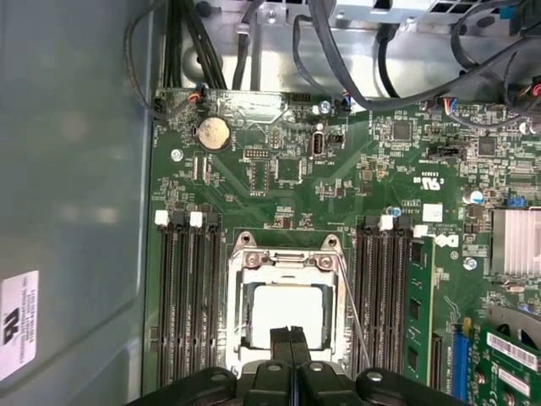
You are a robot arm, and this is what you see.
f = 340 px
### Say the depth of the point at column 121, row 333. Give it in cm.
18.4 cm.

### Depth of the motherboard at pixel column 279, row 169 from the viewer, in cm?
21.8 cm.

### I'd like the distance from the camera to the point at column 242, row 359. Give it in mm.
205 mm.

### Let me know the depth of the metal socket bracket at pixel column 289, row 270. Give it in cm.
20.9 cm.

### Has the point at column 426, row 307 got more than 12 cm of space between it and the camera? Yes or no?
Yes.

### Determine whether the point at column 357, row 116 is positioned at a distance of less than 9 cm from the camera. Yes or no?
No.

